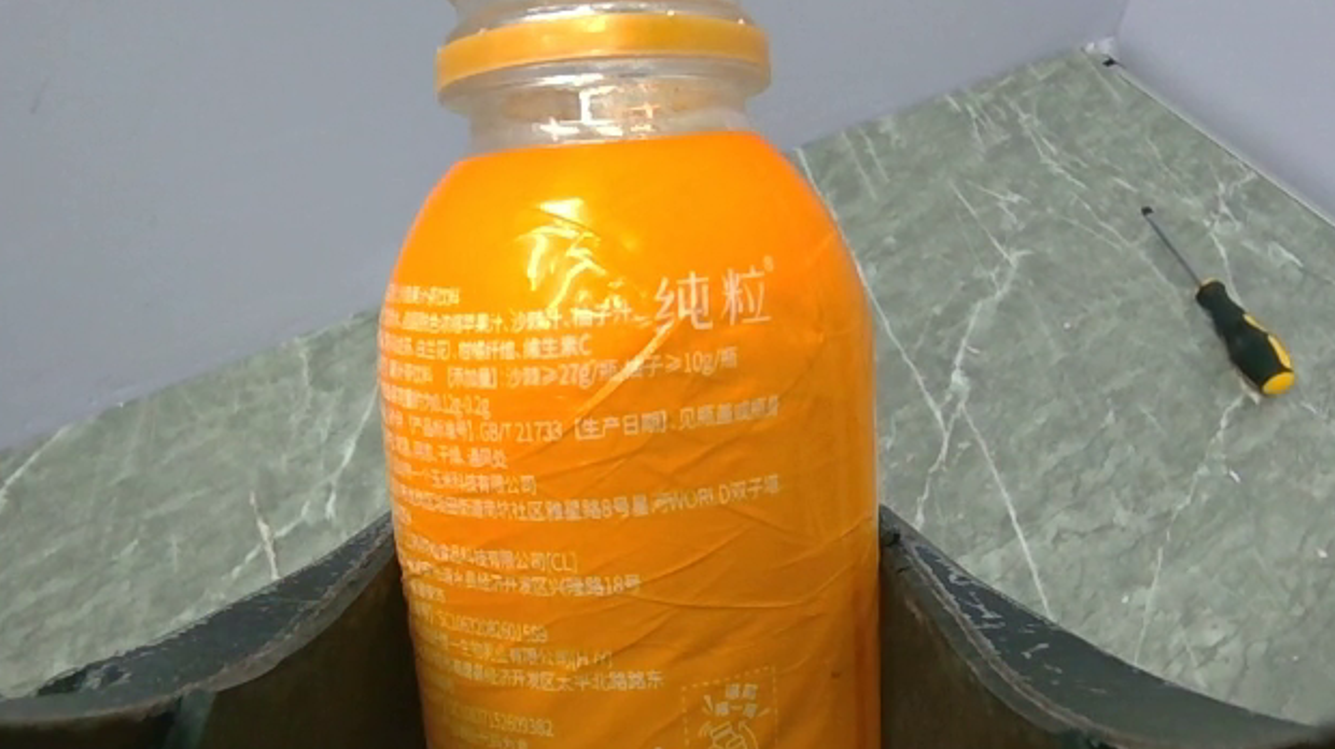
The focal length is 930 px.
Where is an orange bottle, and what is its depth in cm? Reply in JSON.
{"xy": [629, 332], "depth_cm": 9.1}
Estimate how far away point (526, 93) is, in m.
0.101
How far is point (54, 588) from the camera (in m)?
0.556
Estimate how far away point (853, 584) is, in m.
0.109
